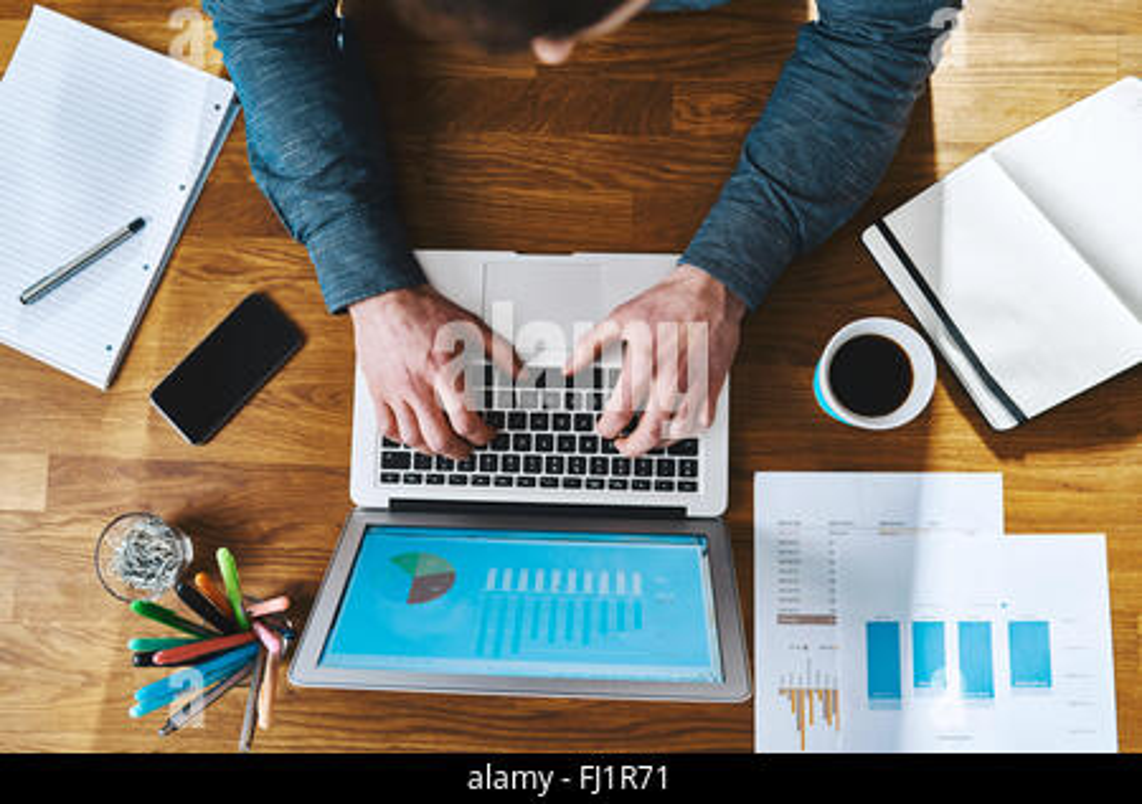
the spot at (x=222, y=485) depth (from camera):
0.892 metres.
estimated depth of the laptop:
0.834 metres.
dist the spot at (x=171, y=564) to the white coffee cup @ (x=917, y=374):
0.654 metres.
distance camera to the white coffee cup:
0.836 metres.
